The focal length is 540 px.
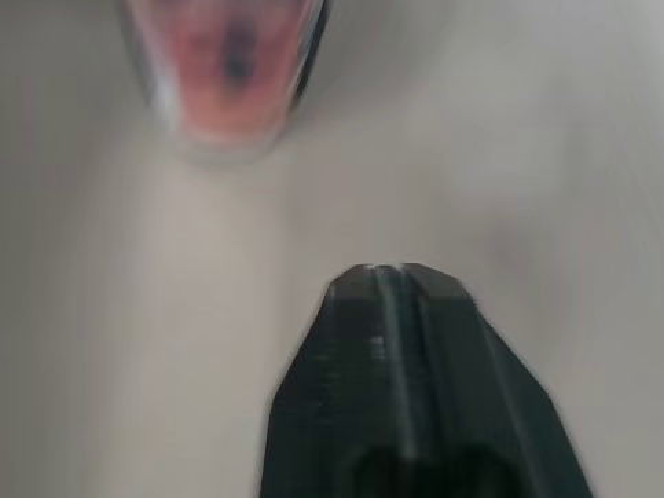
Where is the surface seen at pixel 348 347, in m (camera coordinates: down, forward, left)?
(0.012, 0.067, -0.002)

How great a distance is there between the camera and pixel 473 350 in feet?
0.218

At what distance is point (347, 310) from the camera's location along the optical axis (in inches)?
2.81

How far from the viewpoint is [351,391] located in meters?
0.062

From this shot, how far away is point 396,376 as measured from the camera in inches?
2.50

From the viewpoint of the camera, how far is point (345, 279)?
0.079 meters

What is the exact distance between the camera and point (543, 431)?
61 millimetres

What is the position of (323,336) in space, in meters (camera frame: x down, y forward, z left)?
(0.011, 0.069, 0.001)

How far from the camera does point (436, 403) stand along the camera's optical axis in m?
0.061

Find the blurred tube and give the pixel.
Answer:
(233, 24)

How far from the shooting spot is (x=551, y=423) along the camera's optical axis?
0.062m
